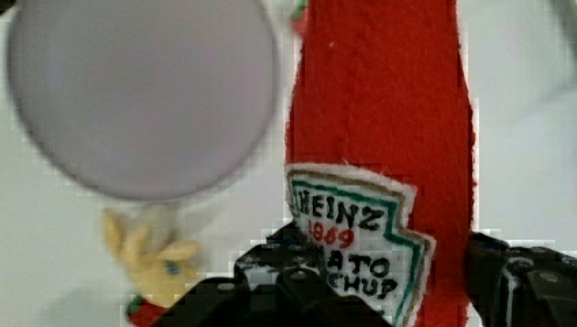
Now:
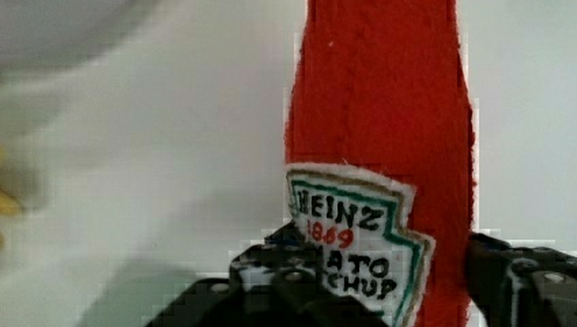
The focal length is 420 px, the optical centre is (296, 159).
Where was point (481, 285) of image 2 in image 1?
on the gripper
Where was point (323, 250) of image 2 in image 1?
moved
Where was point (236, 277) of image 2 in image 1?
on the gripper
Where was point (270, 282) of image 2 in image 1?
on the gripper
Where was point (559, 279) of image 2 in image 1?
on the gripper
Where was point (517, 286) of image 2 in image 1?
on the gripper
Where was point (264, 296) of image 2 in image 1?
on the gripper
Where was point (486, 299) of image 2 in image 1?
on the gripper
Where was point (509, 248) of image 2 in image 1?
on the gripper
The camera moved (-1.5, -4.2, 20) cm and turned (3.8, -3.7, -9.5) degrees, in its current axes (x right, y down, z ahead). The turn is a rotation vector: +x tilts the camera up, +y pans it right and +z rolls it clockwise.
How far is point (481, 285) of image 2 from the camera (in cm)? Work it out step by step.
Match in image 1: it moves with the camera, so can't triangulate
Depth by eye: about 14.1 cm
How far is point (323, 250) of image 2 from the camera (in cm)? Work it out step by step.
Match in image 1: it moved, so can't triangulate
Depth by eye: about 13.4 cm
